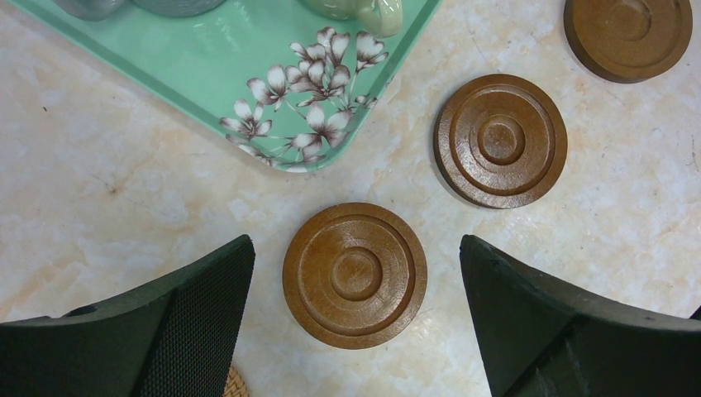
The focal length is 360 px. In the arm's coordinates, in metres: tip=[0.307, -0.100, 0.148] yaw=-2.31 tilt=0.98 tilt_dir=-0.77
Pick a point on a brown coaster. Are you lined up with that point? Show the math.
Brown coaster: pixel (354, 270)
Going straight down, the gripper lands at: (348, 241)
Offset right in the picture ≈ 0.005 m
Offset up in the picture ≈ -0.023 m
Picture right, in the arm's axes = (cos(yaw), sin(yaw)) = (cos(-2.31), sin(-2.31)) = (-0.674, -0.739)
Picture up, in the arm's axes = (-sin(yaw), cos(yaw)) = (0.739, -0.674)
Move = offset right × picture right + offset up × picture up = 0.005 × (-0.674, -0.739) + (-0.023) × (0.739, -0.674) = (-0.020, 0.012) m
Target = tip + move = (0.307, -0.100) + (-0.020, 0.012) = (0.287, -0.088) m
Distance to move = √((-0.020)² + 0.012²) = 0.023 m
Lined up (within 0.02 m)? 0.023 ≥ 0.02, so no
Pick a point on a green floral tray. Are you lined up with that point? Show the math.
Green floral tray: pixel (278, 74)
Going straight down, the gripper lands at: (348, 241)
Offset right in the picture ≈ -0.055 m
Offset up in the picture ≈ 0.130 m
Picture right, in the arm's axes = (cos(yaw), sin(yaw)) = (cos(-2.31), sin(-2.31)) = (-0.674, -0.739)
Picture up, in the arm's axes = (-sin(yaw), cos(yaw)) = (0.739, -0.674)
Move = offset right × picture right + offset up × picture up = -0.055 × (-0.674, -0.739) + 0.130 × (0.739, -0.674) = (0.133, -0.047) m
Target = tip + move = (0.307, -0.100) + (0.133, -0.047) = (0.440, -0.147) m
Distance to move = √(0.133² + (-0.047)²) = 0.141 m
Lined up (within 0.02 m)? 0.141 ≥ 0.02, so no
